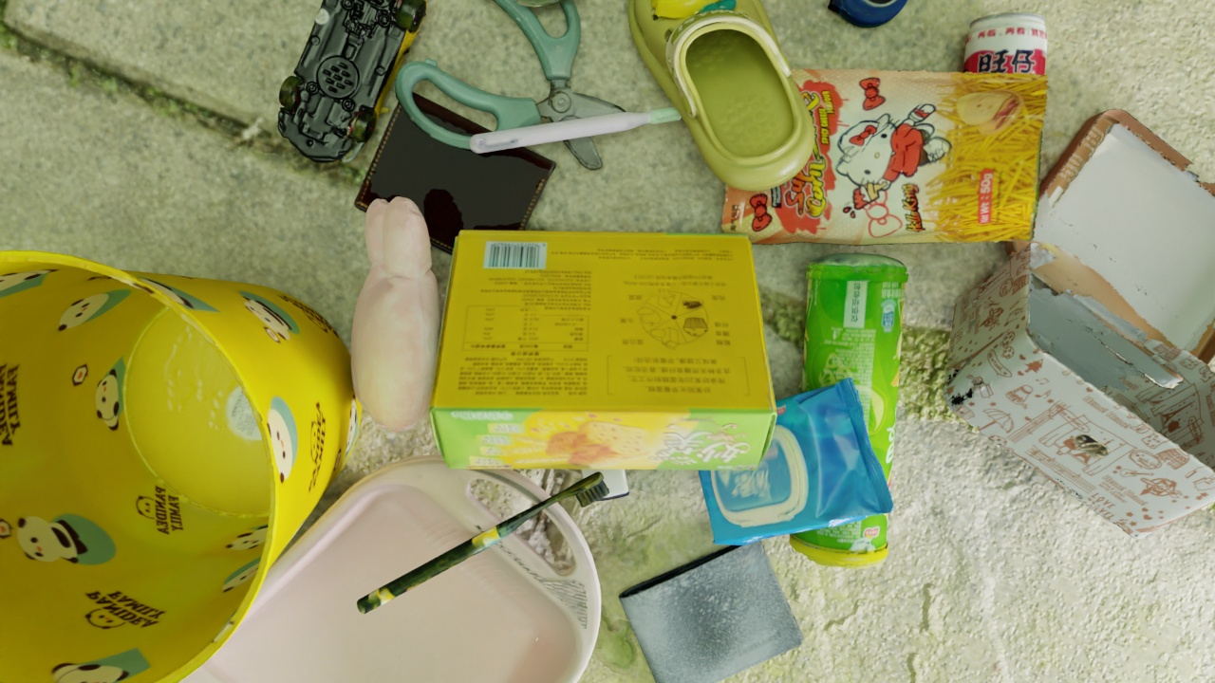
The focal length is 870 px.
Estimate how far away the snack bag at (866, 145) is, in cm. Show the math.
Edge pixels: (726, 188), (1036, 195)
Real size parallel to the image plane: about 21.3 cm
Size in the image = sqrt((1036 - 726)^2 + (195 - 188)^2) = 310 px
Depth = focal length * real size / size in the image = 870 * 21.3 / 310 = 59.8 cm
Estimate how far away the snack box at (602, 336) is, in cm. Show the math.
Edge pixels: (438, 349), (767, 349)
Real size parallel to the image plane: about 22.1 cm
Size in the image = 767 - 438 = 329 px
Depth = focal length * real size / size in the image = 870 * 22.1 / 329 = 58.4 cm
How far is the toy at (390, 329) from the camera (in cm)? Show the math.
Edge pixels: (406, 199), (387, 429)
Real size parallel to the image plane: about 16.0 cm
Size in the image = sqrt((406 - 387)^2 + (429 - 199)^2) = 231 px
Depth = focal length * real size / size in the image = 870 * 16.0 / 231 = 60.3 cm
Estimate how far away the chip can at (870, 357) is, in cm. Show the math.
Edge pixels: (858, 253), (838, 566)
Real size parallel to the image plane: about 22.8 cm
Size in the image = sqrt((858 - 838)^2 + (566 - 253)^2) = 314 px
Depth = focal length * real size / size in the image = 870 * 22.8 / 314 = 63.2 cm
